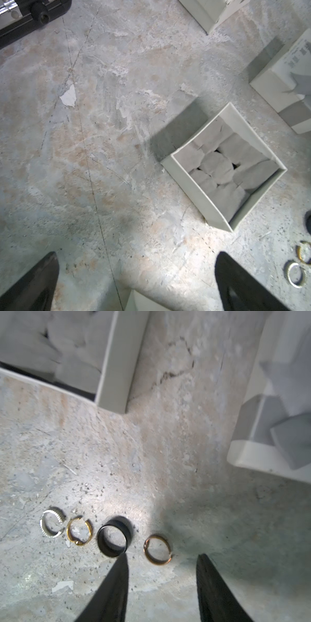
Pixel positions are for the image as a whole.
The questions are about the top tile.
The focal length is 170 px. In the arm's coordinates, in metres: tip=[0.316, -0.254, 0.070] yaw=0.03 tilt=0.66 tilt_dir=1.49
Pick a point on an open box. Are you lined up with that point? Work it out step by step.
Open box: pixel (201, 199)
Where the gripper would land if it went straight down: (131, 232)
Error right in the picture ≈ 0.056 m
Error up in the picture ≈ 0.027 m
Picture right, in the arm's axes = (cos(yaw), sin(yaw)) = (cos(0.03), sin(0.03)) = (1.000, 0.030)
Picture up, in the arm's axes = (-sin(yaw), cos(yaw)) = (-0.030, 1.000)
Move = error right × picture right + error up × picture up = 0.056 × (1.000, 0.030) + 0.027 × (-0.030, 1.000) = (0.055, 0.029) m
New position = tip + move = (0.316, -0.254) + (0.055, 0.029) = (0.371, -0.225) m
Distance to move = √(0.055² + 0.029²) = 0.062 m
Lined up (within 0.02 m)? 0.062 ≥ 0.02, so no
